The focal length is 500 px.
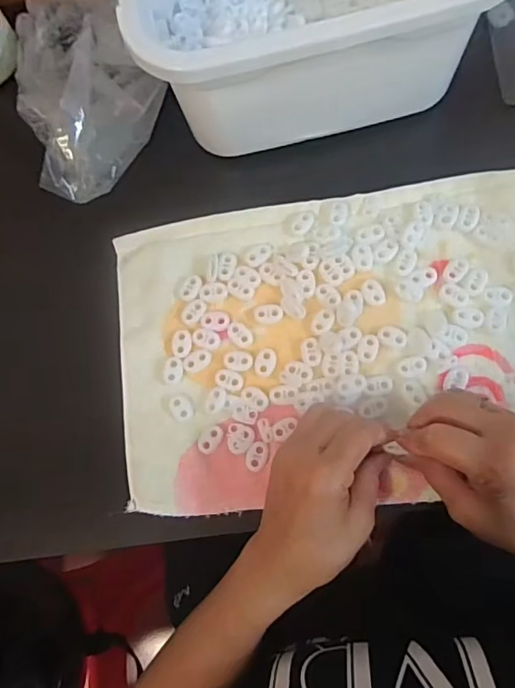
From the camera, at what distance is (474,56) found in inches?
17.18

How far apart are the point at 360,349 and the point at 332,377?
2.9cm

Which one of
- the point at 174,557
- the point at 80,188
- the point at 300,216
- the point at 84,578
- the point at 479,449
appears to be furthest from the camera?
the point at 84,578

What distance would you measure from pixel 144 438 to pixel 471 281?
0.27 m

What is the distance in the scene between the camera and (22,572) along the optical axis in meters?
0.61

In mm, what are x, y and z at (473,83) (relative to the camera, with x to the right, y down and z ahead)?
(180, -214, 442)

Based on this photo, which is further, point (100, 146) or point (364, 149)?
point (364, 149)

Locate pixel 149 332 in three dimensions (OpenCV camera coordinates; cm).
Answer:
(-8.5, -0.8, 40.3)

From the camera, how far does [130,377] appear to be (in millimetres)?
399

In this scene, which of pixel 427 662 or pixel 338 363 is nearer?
pixel 427 662

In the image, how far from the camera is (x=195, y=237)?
0.42m

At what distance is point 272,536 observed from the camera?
0.31 metres

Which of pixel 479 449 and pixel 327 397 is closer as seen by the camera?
pixel 479 449

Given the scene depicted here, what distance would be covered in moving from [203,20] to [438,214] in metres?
0.25

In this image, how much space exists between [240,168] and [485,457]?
34.6 cm

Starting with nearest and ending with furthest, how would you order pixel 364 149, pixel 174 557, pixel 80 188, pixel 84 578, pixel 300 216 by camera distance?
pixel 80 188, pixel 300 216, pixel 364 149, pixel 174 557, pixel 84 578

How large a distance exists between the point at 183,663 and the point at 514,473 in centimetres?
26.4

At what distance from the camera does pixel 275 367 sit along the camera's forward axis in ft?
1.26

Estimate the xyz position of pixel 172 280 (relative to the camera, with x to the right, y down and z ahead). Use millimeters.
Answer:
(-68, -49, 413)

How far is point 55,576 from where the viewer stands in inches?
24.12

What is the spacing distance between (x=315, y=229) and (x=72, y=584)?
1.759 feet

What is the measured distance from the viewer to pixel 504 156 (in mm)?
448

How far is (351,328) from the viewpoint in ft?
1.26
